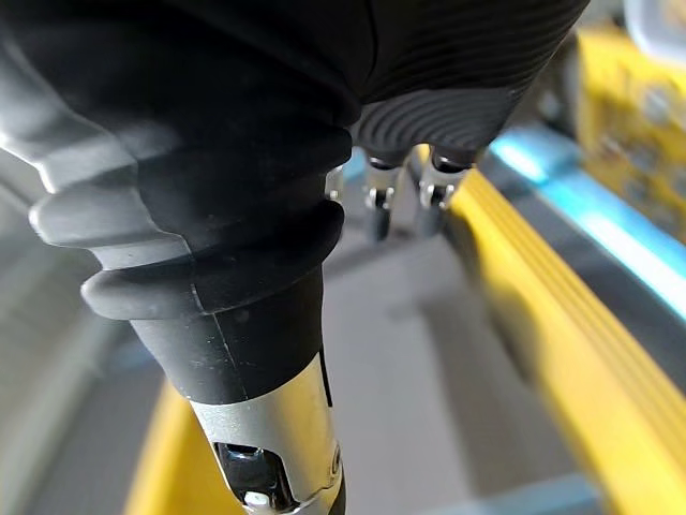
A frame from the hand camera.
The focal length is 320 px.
Does the surface at (415, 98) sit beyond the 10cm mark from the camera?
A. No
B. Yes
A

From the camera's point of view, is the surface at (442, 88) more than 4.3cm away?
A. No
B. Yes
B

depth check: the surface at (384, 165) vs the surface at (465, 58), which is farther
A. the surface at (384, 165)
B. the surface at (465, 58)
A

The surface at (217, 240): less than 9cm from camera?
A. Yes
B. No
A

Say the depth of the surface at (192, 315).
A. 3.6cm
B. 6.7cm
B

